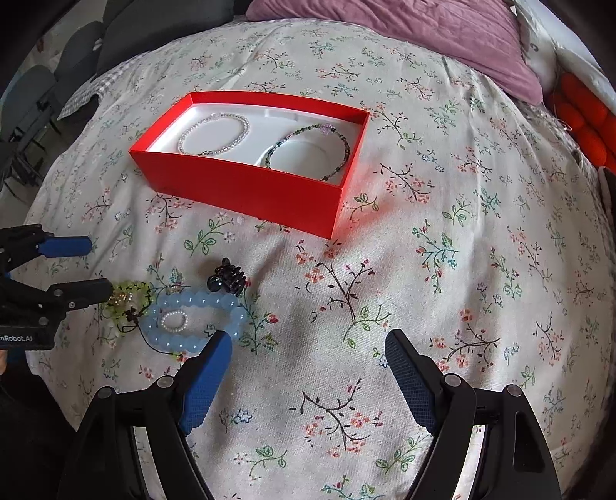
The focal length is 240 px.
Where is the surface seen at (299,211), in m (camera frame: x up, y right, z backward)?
(0.038, -0.006, -0.149)

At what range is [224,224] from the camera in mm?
171

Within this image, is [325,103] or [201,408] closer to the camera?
[201,408]

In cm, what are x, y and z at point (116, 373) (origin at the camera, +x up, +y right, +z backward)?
(-8.0, -15.0, -12.6)

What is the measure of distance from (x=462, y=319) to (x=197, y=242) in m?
0.21

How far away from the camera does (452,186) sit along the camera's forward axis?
0.19 meters

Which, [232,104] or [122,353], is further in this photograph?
[232,104]

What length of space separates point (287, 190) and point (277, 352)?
0.10 m

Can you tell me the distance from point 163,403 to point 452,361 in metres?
0.17

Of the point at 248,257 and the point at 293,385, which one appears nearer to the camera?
the point at 293,385

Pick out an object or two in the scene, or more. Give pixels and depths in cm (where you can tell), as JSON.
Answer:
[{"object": "purple cushion", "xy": [404, 34]}, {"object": "red box", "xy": [246, 189], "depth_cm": 14.4}, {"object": "small pearl ring", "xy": [174, 321]}, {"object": "floral cloth", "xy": [423, 269], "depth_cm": 15.9}, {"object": "blue bead bracelet", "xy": [196, 319]}, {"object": "green bead bracelet", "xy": [127, 303]}]

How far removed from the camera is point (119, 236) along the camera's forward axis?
0.17 m

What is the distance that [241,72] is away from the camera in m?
0.25

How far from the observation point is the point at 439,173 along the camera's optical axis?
0.632 feet

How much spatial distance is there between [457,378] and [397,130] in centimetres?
24.2

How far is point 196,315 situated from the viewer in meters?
0.15

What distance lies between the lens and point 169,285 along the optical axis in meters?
0.16

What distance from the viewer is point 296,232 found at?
0.558 ft
